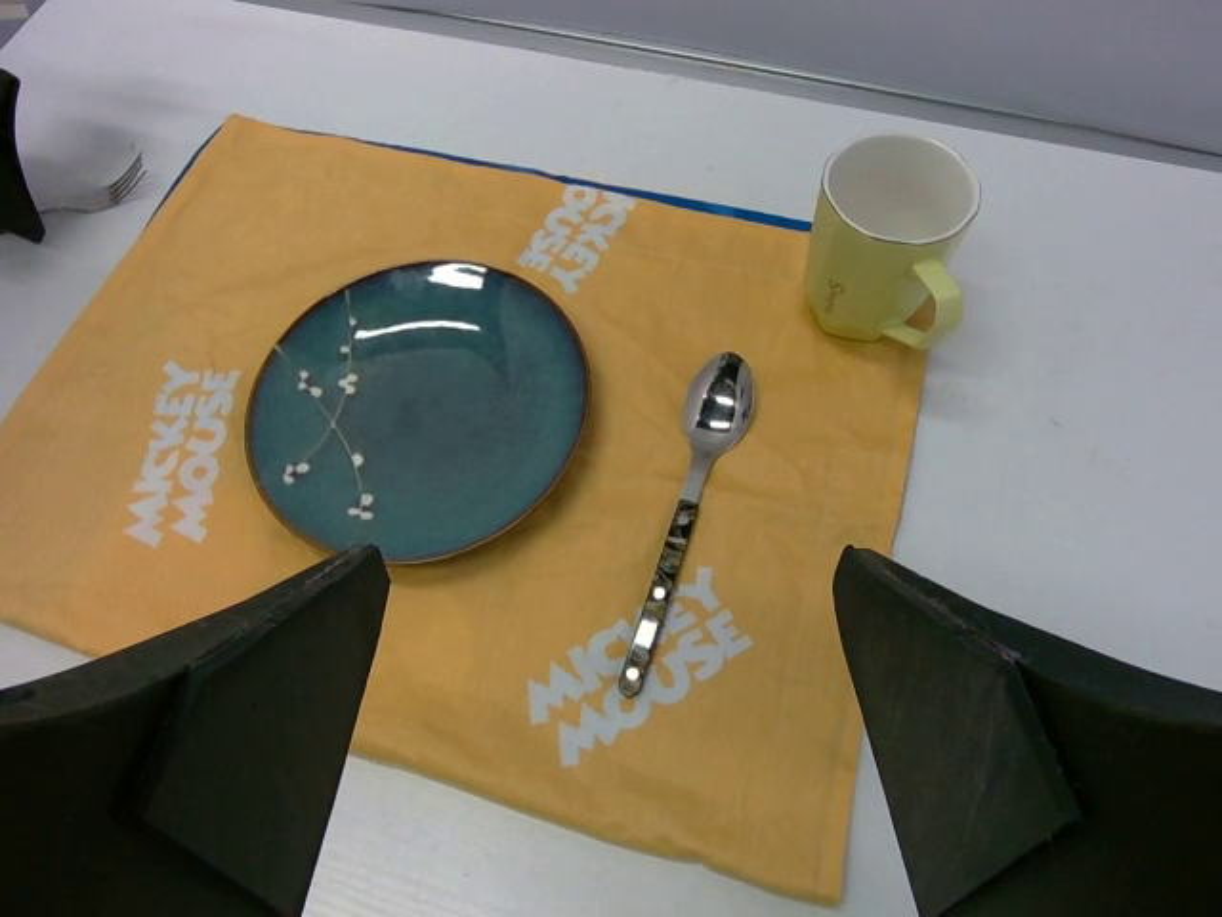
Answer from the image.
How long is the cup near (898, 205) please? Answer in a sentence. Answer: The actual length of the cup near (898, 205) is close to 11.7 centimetres.
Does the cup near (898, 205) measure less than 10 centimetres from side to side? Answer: Yes.
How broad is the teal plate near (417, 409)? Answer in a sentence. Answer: The teal plate near (417, 409) has a width of 21.2 centimetres.
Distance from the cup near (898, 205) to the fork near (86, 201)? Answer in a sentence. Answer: distance from the fork near (86, 201) to the cup near (898, 205) is roughly 59.8 centimetres
